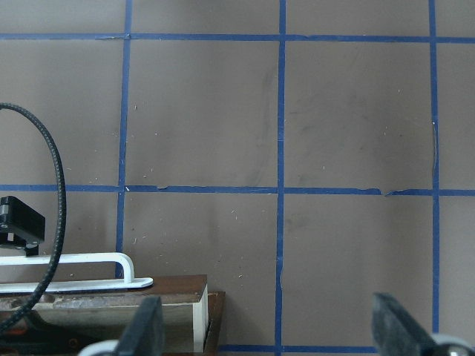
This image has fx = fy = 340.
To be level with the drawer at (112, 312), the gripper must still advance 0.181 m.
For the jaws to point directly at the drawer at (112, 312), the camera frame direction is down.
